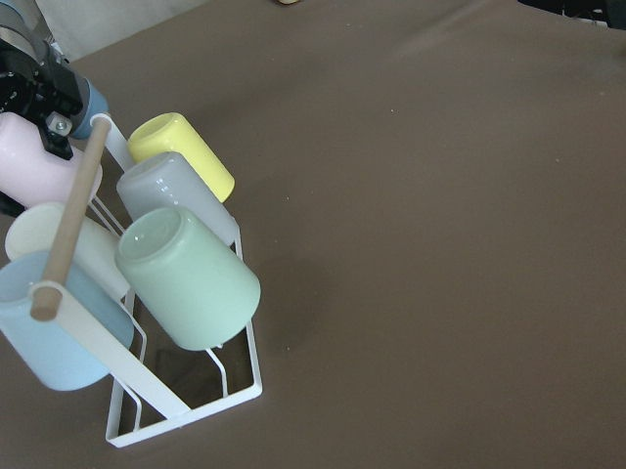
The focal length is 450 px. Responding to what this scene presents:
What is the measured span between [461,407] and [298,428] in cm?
11.6

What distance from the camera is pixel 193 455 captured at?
1.125 feet

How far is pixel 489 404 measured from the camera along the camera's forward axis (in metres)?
0.301

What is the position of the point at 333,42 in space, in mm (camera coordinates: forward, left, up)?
(772, -32, 326)

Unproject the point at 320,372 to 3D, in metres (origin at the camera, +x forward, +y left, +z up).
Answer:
(0.356, -0.005, -0.110)

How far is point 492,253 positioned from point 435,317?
0.251ft

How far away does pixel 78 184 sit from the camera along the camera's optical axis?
335 mm

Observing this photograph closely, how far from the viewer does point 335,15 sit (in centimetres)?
85.3

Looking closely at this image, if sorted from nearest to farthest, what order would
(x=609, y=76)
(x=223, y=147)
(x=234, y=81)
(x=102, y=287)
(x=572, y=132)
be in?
(x=102, y=287)
(x=572, y=132)
(x=609, y=76)
(x=223, y=147)
(x=234, y=81)

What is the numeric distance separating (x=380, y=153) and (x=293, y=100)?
218mm

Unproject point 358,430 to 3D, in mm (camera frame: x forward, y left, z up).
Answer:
(316, -31, -138)

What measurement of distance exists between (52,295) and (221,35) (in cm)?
86.4

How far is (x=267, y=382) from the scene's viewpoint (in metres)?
0.365

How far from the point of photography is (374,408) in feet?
1.060

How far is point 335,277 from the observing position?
0.416 meters

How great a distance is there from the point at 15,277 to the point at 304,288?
0.226 meters

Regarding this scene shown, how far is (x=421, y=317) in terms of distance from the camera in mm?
362

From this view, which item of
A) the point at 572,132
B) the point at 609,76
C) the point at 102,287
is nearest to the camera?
the point at 102,287

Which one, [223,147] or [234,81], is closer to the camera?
[223,147]

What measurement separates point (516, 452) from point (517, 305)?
108 millimetres

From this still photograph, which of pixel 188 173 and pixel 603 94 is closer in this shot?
pixel 188 173

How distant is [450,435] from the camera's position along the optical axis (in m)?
0.296

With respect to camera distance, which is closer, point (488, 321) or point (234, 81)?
point (488, 321)
